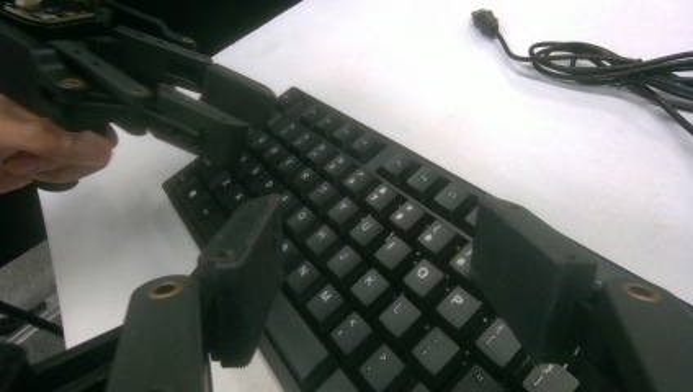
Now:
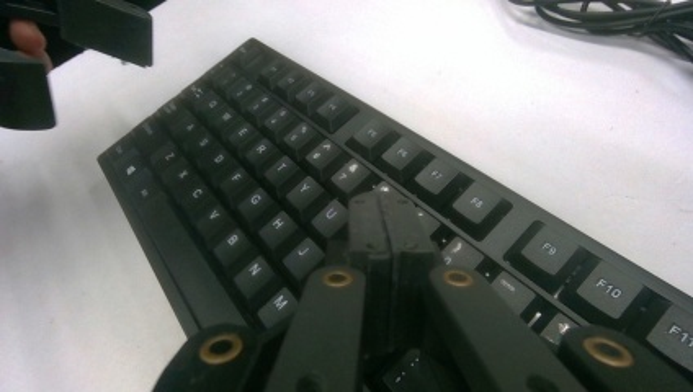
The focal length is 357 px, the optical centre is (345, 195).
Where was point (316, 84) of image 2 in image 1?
[349, 124]
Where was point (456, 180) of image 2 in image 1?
[468, 199]
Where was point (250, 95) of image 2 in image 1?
[294, 133]
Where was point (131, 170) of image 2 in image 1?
[193, 194]
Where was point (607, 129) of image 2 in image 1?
[594, 161]
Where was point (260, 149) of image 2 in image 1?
[304, 176]
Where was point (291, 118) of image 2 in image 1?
[330, 151]
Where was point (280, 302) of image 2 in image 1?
[325, 296]
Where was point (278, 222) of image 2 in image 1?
[322, 234]
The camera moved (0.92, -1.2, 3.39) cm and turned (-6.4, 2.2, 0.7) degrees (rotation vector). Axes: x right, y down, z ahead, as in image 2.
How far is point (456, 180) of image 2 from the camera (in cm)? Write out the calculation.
In image 1: (468, 199)
Lens distortion: small
With the camera's turn undone = (468, 199) rotated by (6.4, -2.2, -0.7) degrees = (453, 158)
Shift in y = 158 - 180 = -22 px
Pixels from centre = 158 - 195 = -37 px
Depth = (focal length * move down - pixels from centre * move ahead) / shift = (357 * (-1.2) - (-37) * 3.39) / (-22) = (-428.4 - (-125.43)) / (-22) = -302.97 / (-22) = 13.8 cm
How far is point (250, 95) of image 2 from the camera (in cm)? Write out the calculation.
In image 1: (294, 133)
Lens distortion: small
With the camera's turn undone = (294, 133) rotated by (6.4, -2.2, -0.7) degrees = (277, 91)
Shift in x = 277 - 250 = 27 px
Pixels from centre = 277 - 345 = -68 px
Depth = (focal length * move right - pixels from centre * move ahead) / shift = (357 * 0.92 - (-68) * 3.39) / 27 = (328.44 - (-230.52)) / 27 = 558.96 / 27 = 20.7 cm
